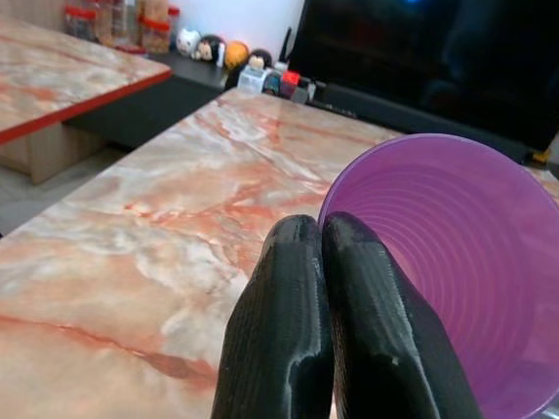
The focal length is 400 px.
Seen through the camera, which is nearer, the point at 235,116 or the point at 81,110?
the point at 81,110

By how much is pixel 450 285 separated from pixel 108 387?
8.63 inches

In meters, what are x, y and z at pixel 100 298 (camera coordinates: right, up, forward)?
(-0.139, -0.069, 0.310)

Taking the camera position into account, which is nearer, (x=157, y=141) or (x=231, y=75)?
(x=157, y=141)

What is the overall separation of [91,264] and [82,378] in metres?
0.110

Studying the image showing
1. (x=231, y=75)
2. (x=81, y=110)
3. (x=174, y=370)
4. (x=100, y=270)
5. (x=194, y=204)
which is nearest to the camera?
(x=174, y=370)

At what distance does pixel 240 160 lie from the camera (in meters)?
0.578

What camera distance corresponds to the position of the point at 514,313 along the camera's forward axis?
120 millimetres

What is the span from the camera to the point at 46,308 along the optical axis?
0.959ft

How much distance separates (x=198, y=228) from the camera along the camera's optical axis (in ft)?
1.357

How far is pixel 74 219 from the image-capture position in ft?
1.260

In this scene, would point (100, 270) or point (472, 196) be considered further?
point (100, 270)

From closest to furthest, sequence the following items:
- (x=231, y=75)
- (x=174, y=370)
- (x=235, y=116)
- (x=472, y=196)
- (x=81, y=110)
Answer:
(x=472, y=196)
(x=174, y=370)
(x=81, y=110)
(x=235, y=116)
(x=231, y=75)

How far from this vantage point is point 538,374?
0.104 metres

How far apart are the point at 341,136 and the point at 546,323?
69.2cm

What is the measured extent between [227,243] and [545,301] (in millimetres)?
319

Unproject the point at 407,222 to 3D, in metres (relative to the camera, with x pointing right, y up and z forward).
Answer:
(0.049, -0.005, 0.150)

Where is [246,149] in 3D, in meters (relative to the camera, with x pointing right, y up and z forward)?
(-0.052, 0.093, 0.614)

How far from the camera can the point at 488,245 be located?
13.0 centimetres

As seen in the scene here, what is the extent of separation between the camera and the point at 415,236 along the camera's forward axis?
0.151 metres

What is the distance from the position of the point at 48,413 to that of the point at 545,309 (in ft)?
0.850

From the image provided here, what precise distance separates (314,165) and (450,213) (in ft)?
1.597

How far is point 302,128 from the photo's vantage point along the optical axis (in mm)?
763
